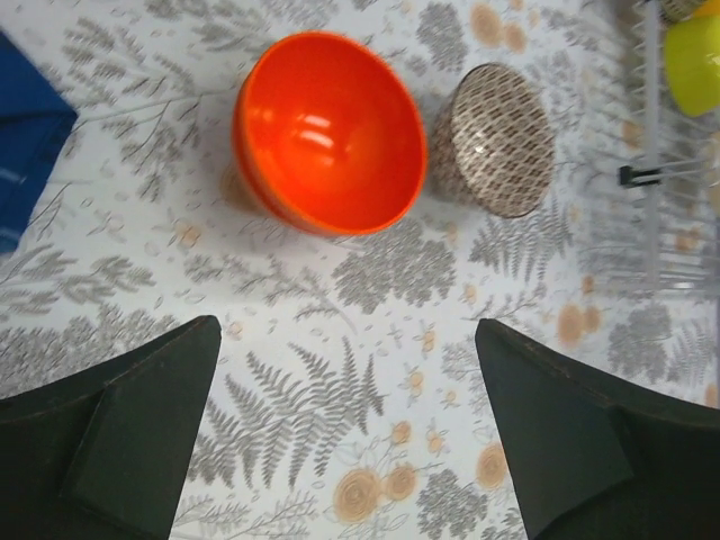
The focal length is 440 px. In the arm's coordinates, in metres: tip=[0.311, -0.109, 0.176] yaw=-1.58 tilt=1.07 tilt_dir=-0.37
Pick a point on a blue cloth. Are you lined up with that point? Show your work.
Blue cloth: pixel (36, 118)
Spot straight below the gripper: (217, 319)
Gap right in the image ≈ -0.100 m
Gap up in the image ≈ 0.102 m
Image right, in the arm's axes = (cos(yaw), sin(yaw)) = (cos(-1.58), sin(-1.58)) = (-0.009, -1.000)
Image up, in the arm's axes = (-sin(yaw), cos(yaw)) = (1.000, -0.009)
Move = gap right × image right + gap up × image up = -0.100 × (-0.009, -1.000) + 0.102 × (1.000, -0.009) = (0.103, 0.099) m
Target = tip + move = (0.311, -0.109) + (0.103, 0.099) = (0.414, -0.010) m
Distance to move = √(0.103² + 0.099²) = 0.143 m
Lined up (within 0.02 m)? 0.143 ≥ 0.02, so no
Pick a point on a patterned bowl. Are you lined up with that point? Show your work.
Patterned bowl: pixel (493, 141)
Spot straight below the gripper: (217, 319)
Gap right in the image ≈ 0.225 m
Gap up in the image ≈ 0.155 m
Image right, in the arm's axes = (cos(yaw), sin(yaw)) = (cos(-1.58), sin(-1.58)) = (-0.009, -1.000)
Image up, in the arm's axes = (-sin(yaw), cos(yaw)) = (1.000, -0.009)
Move = gap right × image right + gap up × image up = 0.225 × (-0.009, -1.000) + 0.155 × (1.000, -0.009) = (0.153, -0.226) m
Target = tip + move = (0.311, -0.109) + (0.153, -0.226) = (0.464, -0.335) m
Distance to move = √(0.153² + (-0.226)²) = 0.273 m
Lined up (within 0.02 m)? 0.273 ≥ 0.02, so no
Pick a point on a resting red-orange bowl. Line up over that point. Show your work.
Resting red-orange bowl: pixel (329, 134)
Spot straight below the gripper: (217, 319)
Gap right in the image ≈ 0.050 m
Gap up in the image ≈ 0.115 m
Image right, in the arm's axes = (cos(yaw), sin(yaw)) = (cos(-1.58), sin(-1.58)) = (-0.009, -1.000)
Image up, in the arm's axes = (-sin(yaw), cos(yaw)) = (1.000, -0.009)
Move = gap right × image right + gap up × image up = 0.050 × (-0.009, -1.000) + 0.115 × (1.000, -0.009) = (0.115, -0.051) m
Target = tip + move = (0.311, -0.109) + (0.115, -0.051) = (0.426, -0.160) m
Distance to move = √(0.115² + (-0.051)²) = 0.126 m
Lined up to begin with (within 0.02 m)? 0.126 ≥ 0.02, so no
